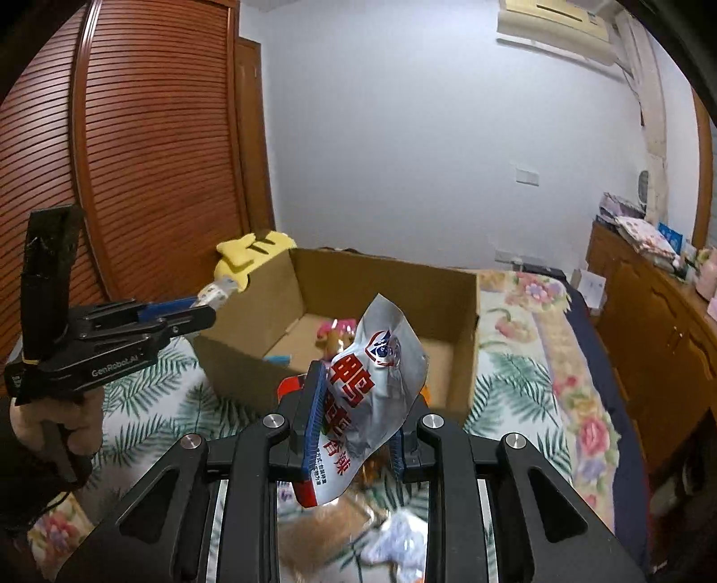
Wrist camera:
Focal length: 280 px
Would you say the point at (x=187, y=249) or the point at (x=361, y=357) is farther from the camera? the point at (x=187, y=249)
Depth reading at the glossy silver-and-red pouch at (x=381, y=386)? 94 mm
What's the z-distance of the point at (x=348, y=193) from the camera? 1961 mm
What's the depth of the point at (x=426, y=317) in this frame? 406 mm
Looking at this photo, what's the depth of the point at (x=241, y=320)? 361 mm
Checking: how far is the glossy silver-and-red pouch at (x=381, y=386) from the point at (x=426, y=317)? 329 mm
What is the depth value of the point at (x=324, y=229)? 2185 mm
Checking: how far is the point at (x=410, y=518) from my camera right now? 192 mm
